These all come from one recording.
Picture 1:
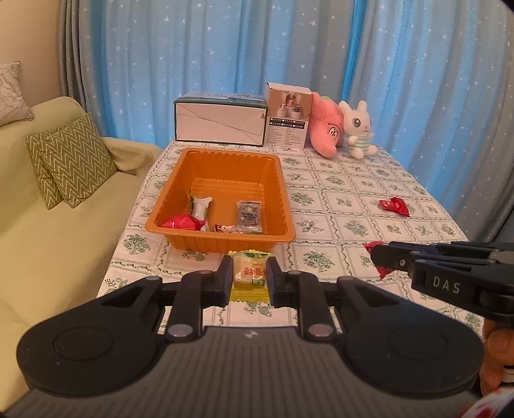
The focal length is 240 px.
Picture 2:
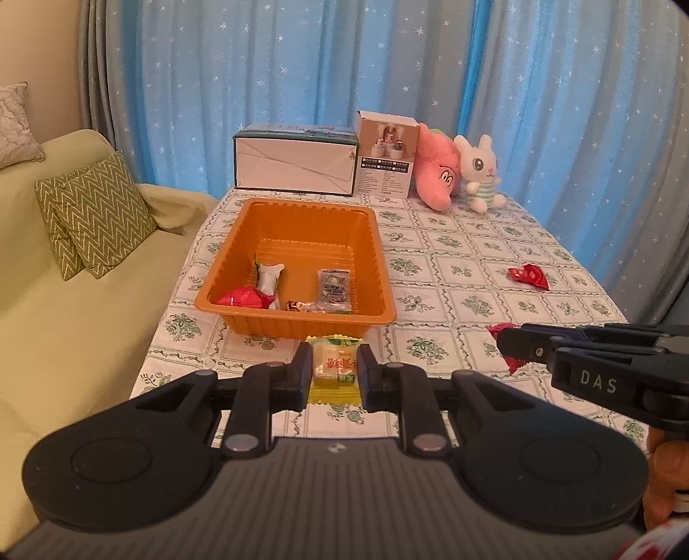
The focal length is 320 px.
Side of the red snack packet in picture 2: right.
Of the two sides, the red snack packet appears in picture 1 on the right.
